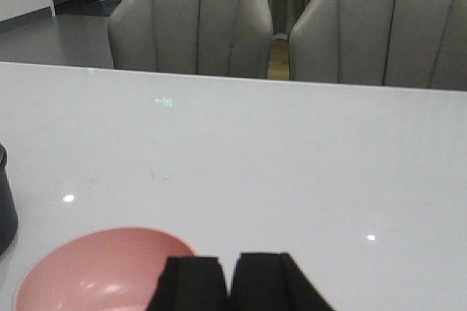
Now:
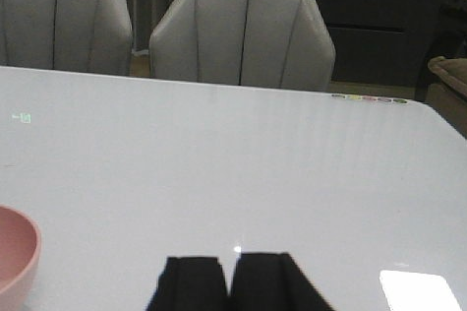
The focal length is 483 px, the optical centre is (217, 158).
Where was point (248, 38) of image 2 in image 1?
[395, 28]
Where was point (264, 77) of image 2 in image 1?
[413, 69]
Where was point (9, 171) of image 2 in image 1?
[165, 185]
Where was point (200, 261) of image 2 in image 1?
on the gripper
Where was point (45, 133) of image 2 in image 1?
[195, 144]
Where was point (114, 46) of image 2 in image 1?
[254, 43]
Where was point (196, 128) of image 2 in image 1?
[341, 139]
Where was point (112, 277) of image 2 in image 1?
hidden
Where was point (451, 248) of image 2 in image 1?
out of view
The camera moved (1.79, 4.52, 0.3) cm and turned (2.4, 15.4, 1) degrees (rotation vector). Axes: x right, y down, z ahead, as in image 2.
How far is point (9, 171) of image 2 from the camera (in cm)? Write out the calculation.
In image 1: (165, 185)
Lens distortion: small
Corrected for the turn = (165, 185) rotated by (-2.4, -15.4, -1) degrees = (27, 210)
Disparity in y = 210 - 171 = 39 px
Pixels from centre = 210 - 158 = 52 px
Depth = (focal length * move down - pixels from centre * move ahead) / disparity = (483 * 4.52 - 52 * 0.3) / 39 = (2183.16 - 15.6) / 39 = 2167.56 / 39 = 55.6 cm
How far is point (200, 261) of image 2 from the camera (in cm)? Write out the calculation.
In image 1: it moves with the camera, so can't triangulate
Depth ≈ 11.5 cm
